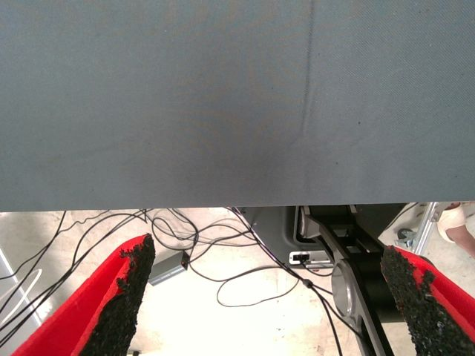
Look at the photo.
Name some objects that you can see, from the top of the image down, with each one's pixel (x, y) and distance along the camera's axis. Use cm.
- metal pole: [427, 225]; 127.8 cm
- white power strip: [310, 259]; 103.5 cm

